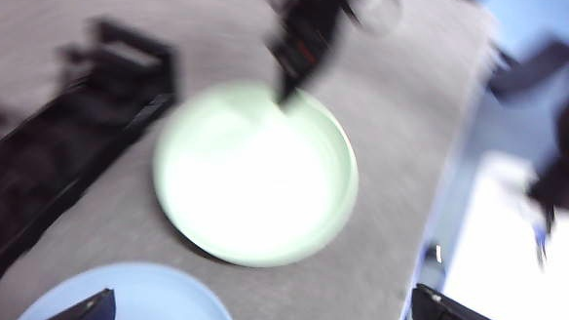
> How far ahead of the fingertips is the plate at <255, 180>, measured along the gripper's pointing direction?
The plate at <255, 180> is 37.0 cm ahead.
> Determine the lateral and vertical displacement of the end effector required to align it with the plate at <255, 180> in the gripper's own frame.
Shift 1.0 cm left and 7.0 cm down.
